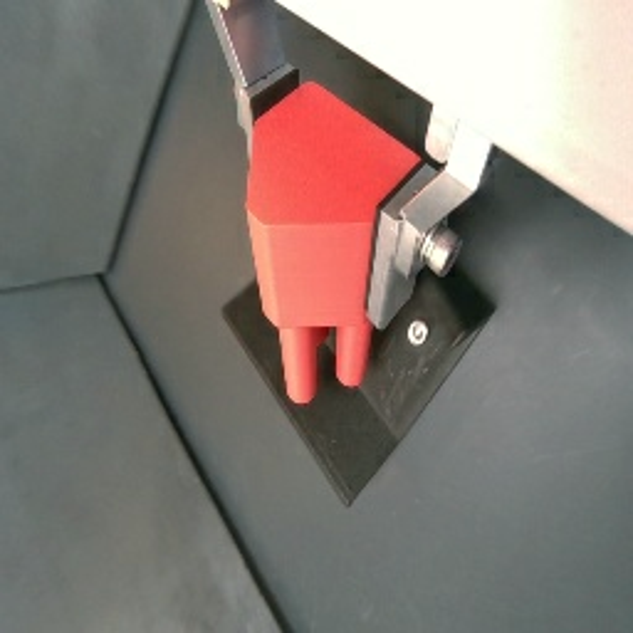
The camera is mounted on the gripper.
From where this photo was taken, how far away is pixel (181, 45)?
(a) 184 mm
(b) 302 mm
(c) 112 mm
b
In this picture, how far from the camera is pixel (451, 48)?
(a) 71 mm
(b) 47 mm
a
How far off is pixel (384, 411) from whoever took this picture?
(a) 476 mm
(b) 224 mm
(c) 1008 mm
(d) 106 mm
b
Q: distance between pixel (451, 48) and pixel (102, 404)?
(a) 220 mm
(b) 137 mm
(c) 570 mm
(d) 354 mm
d
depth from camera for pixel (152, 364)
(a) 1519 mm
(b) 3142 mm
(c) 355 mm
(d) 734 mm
c
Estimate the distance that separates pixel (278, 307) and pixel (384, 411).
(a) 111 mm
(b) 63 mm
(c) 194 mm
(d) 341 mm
a
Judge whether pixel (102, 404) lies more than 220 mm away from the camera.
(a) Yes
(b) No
a
